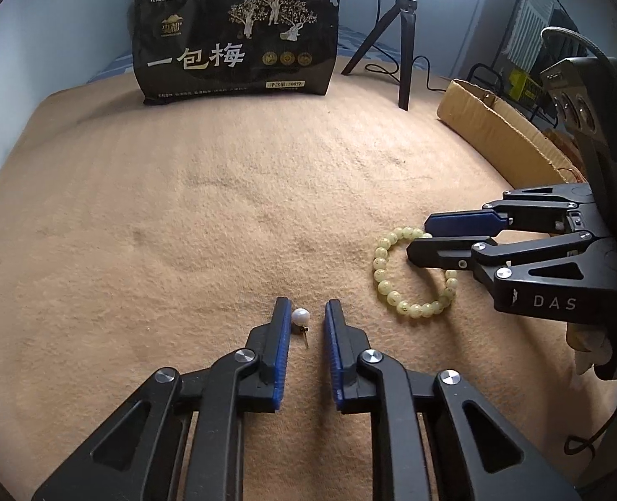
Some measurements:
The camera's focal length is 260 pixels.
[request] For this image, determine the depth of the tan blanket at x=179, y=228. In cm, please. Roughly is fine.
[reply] ~14 centimeters
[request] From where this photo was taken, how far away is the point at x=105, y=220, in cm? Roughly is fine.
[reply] ~13 centimeters
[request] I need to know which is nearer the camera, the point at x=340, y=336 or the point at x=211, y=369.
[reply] The point at x=211, y=369
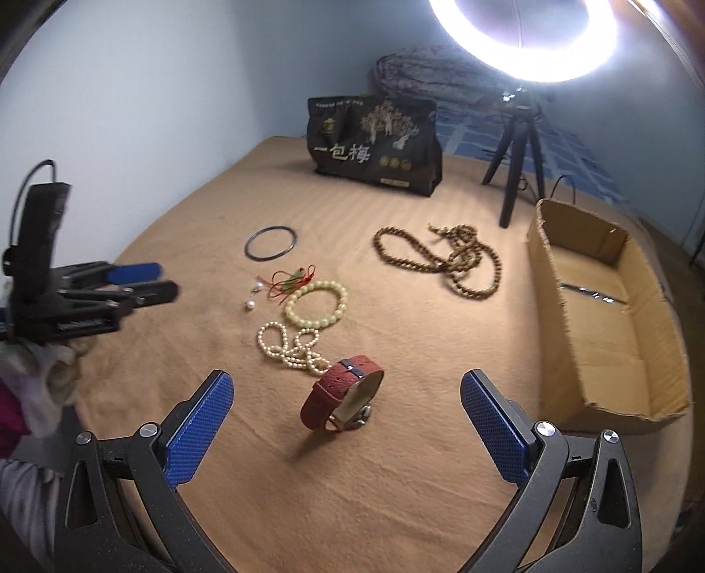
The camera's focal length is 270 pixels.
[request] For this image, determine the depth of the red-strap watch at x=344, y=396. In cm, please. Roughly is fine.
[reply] ~15 centimeters
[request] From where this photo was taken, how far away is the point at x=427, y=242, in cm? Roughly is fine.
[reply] ~31 centimeters
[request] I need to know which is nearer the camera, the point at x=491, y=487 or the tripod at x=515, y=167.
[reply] The point at x=491, y=487
